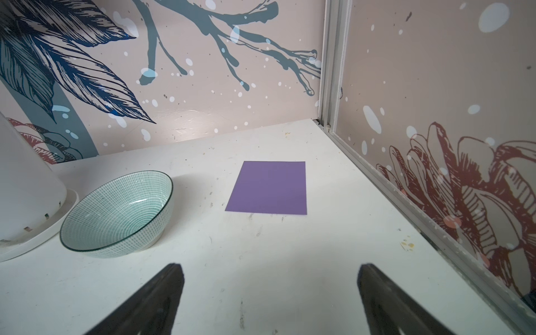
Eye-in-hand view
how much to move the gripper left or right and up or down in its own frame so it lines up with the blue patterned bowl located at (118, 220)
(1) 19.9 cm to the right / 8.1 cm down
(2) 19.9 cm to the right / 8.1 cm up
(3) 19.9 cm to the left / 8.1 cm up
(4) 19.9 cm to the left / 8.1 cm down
4
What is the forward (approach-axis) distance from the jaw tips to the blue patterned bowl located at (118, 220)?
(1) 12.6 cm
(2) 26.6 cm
1
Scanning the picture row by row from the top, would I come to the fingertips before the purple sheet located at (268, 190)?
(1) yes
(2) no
2
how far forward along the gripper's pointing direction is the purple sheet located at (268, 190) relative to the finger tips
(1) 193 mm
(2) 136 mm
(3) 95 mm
1
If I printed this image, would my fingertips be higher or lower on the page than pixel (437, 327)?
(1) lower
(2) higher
2
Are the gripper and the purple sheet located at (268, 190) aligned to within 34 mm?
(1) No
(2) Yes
1
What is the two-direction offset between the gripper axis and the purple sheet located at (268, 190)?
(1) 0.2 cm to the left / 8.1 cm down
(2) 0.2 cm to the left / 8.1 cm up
1
